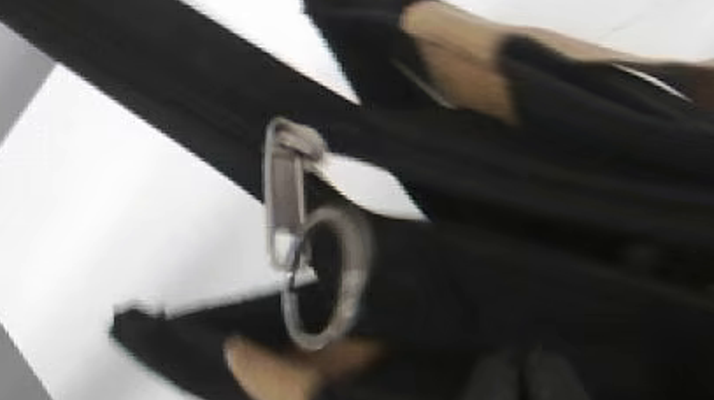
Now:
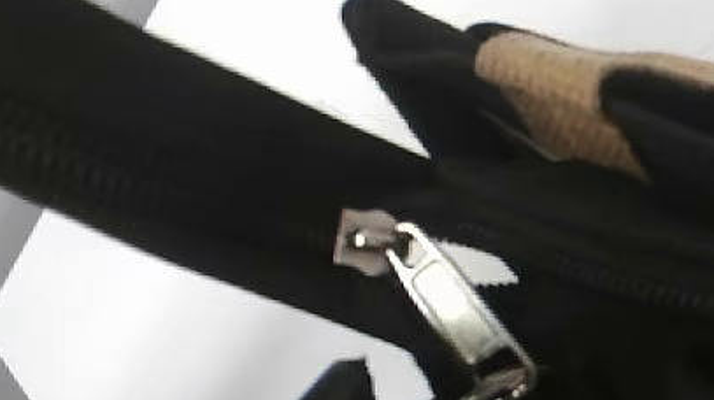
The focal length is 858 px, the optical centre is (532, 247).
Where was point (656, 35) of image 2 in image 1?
[557, 24]
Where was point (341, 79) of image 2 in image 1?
[290, 37]
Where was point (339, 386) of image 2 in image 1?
on the gripper
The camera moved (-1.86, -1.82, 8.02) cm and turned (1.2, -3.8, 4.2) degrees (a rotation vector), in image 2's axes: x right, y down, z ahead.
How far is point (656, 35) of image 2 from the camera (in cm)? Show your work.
In image 1: (557, 24)
Lens distortion: small
With the camera's turn undone = (557, 24) rotated by (-1.2, 3.8, -4.2) degrees = (598, 39)
Disparity in x = 598 - 656 = -58 px
Pixels from centre = 598 - 532 = 66 px
Depth = (focal length * move right - pixels from centre * move ahead) / disparity = (858 * (-1.86) - 66 * 8.02) / (-58) = (-1595.88 - 529.32) / (-58) = -2125.2 / (-58) = 36.6 cm
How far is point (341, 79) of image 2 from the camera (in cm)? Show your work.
In image 1: (290, 37)
Lens distortion: small
With the camera's turn undone = (290, 37) rotated by (-1.2, 3.8, -4.2) degrees = (338, 75)
Disparity in y = 75 - 79 = -4 px, too small to triangulate
Depth ≈ 50.0 cm
